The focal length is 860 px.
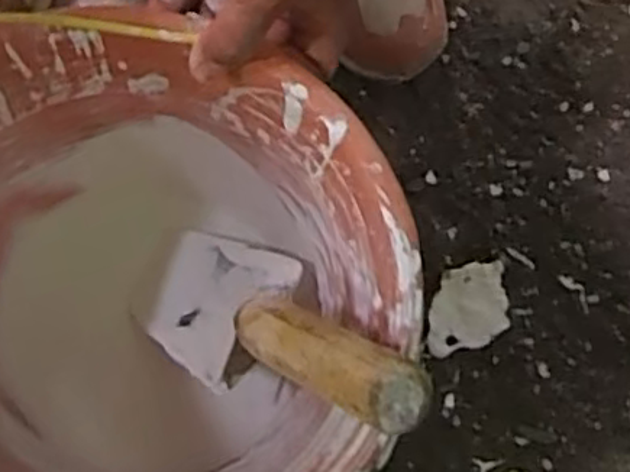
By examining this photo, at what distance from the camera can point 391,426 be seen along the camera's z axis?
0.35 m

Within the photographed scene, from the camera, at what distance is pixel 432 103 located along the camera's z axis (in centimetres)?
63.2

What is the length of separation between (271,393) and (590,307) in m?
0.23

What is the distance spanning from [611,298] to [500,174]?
0.12 m

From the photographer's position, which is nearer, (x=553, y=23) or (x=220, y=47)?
(x=220, y=47)

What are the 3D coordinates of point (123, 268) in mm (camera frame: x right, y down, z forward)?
(-132, 23, 591)

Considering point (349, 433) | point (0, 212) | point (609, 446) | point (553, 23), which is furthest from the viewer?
point (553, 23)

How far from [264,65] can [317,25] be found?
3.4 cm

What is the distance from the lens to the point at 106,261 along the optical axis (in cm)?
58.4

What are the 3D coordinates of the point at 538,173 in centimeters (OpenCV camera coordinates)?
(16.1, -4.6, 62.0)

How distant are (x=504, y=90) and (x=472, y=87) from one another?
2.3 centimetres

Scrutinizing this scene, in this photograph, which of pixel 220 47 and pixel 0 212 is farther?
pixel 0 212

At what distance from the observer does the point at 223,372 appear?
1.678ft

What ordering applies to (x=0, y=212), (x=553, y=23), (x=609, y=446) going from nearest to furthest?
(x=0, y=212) → (x=609, y=446) → (x=553, y=23)

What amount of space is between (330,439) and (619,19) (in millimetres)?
427

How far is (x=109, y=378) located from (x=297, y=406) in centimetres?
13.2

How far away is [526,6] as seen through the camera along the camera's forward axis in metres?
0.66

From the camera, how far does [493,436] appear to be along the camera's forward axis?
1.901 feet

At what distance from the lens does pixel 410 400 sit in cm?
35.5

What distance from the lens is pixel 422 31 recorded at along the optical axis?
23.42 inches

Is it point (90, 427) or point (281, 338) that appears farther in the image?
point (90, 427)

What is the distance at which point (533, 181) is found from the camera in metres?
0.62

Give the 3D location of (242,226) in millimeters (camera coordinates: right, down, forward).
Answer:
(-51, -7, 604)
